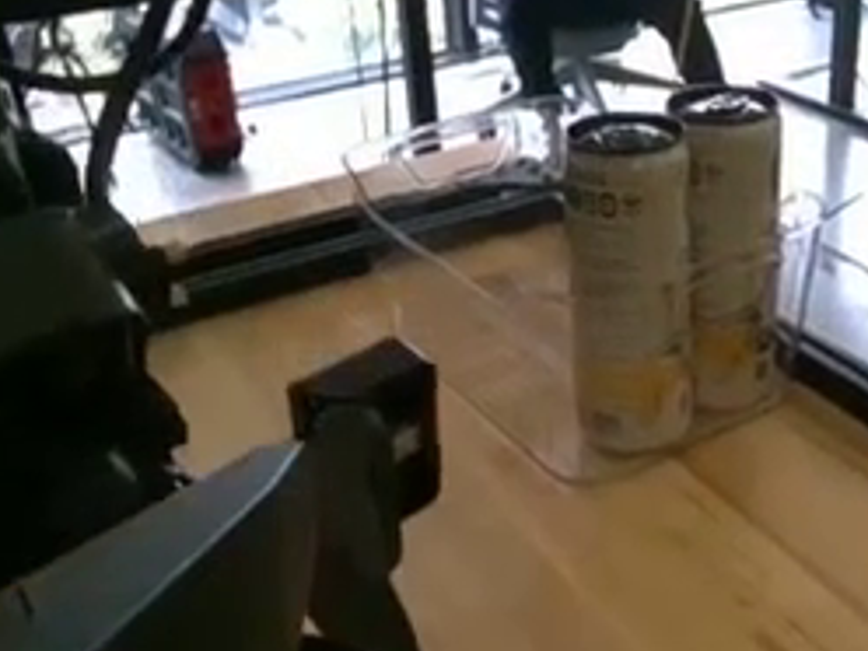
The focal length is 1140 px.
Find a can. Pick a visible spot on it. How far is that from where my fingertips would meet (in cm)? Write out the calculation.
Where the fingertips would meet: pixel (659, 483), depth ≈ 10.9 cm
Can: pixel (624, 190), depth ≈ 49.2 cm
Ahead = object depth - fingertip depth = 49.2 - 10.9 = 38.3 cm
Right of the fingertips ≈ 2.2 cm
Down from the fingertips ≈ -6.1 cm
Distance = √(ahead² + right² + down²) = √(38.3² + 2.2² + (-6.1)²) = 38.8 cm
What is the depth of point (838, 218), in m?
2.861
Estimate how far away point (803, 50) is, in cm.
395.1
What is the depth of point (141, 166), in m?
3.127
